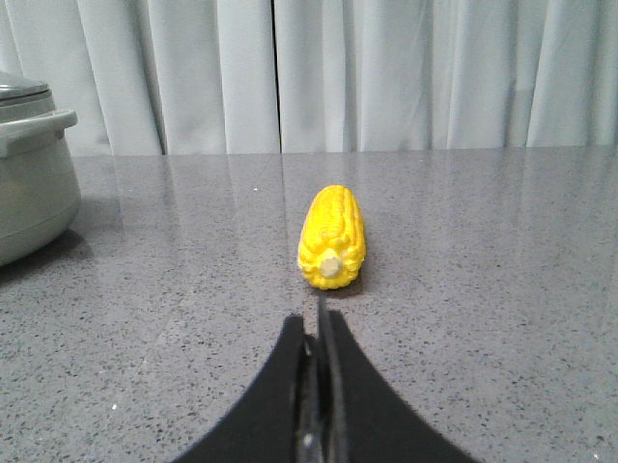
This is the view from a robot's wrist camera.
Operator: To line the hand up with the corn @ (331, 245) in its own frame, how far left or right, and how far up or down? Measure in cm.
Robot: right by 1.3, down by 6.0
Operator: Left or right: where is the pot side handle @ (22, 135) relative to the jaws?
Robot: left
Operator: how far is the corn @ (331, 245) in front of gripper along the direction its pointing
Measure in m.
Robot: 0.203
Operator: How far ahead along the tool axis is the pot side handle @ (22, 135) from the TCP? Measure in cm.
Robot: 25.6
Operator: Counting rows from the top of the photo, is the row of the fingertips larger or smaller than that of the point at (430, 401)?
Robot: smaller
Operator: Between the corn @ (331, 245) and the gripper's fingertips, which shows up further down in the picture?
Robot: the gripper's fingertips
